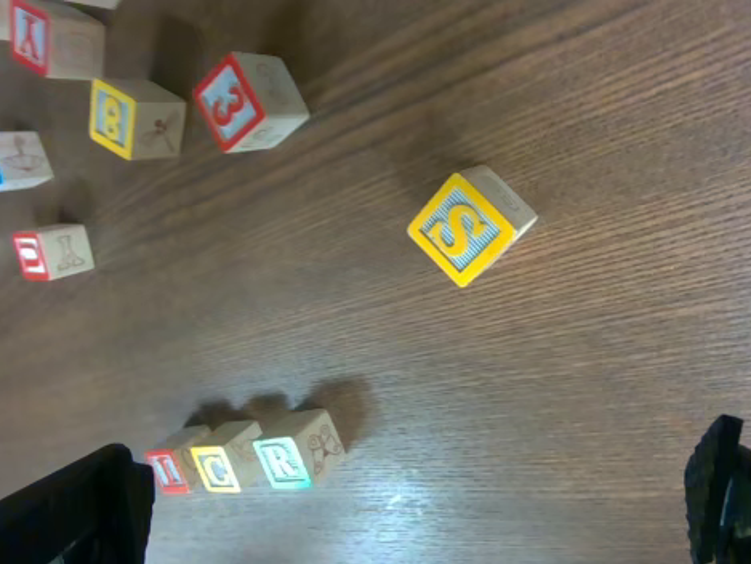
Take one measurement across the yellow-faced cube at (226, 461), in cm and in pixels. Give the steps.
Real size ~ 3.9 cm
Opposite edges: (226, 423), (226, 492)
Size in the image = 492 - 423 = 69 px
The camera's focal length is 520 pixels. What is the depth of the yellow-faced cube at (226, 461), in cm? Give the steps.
Distance from the camera = focal length * real size / size in the image = 520 * 3.9 / 69 = 29.4 cm
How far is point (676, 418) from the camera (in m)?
0.20
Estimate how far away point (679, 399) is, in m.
0.20
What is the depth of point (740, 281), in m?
0.18
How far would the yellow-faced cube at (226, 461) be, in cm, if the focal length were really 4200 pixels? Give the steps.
Distance from the camera = focal length * real size / size in the image = 4200 * 3.9 / 69 = 237.4 cm
